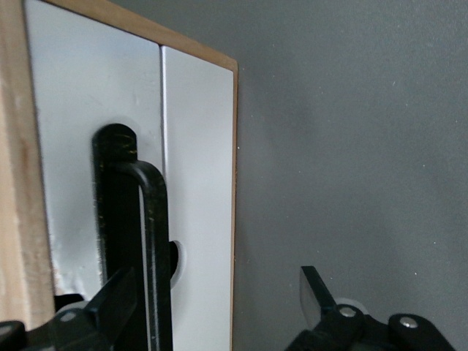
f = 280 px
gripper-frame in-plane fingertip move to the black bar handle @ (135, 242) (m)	left 0.053 and up 0.021
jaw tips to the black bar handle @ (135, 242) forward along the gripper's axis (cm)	1.6
